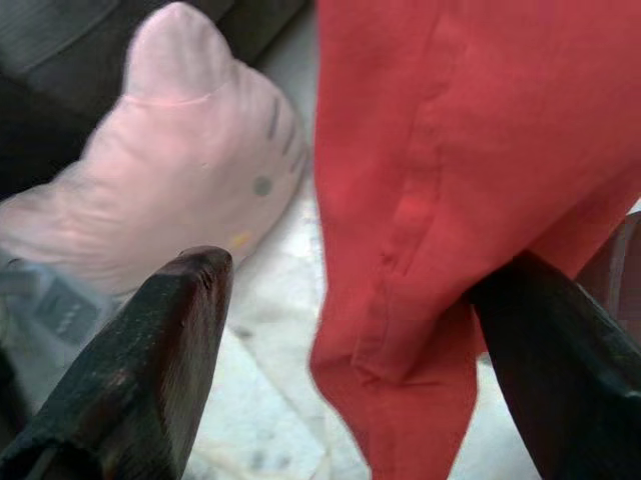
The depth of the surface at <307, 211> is 69.1 centimetres.
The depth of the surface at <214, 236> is 57.3 centimetres.
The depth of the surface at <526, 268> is 7.6 centimetres.
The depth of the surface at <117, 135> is 47.2 centimetres.
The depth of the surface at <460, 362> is 9.1 centimetres.
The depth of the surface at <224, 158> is 51.8 centimetres.
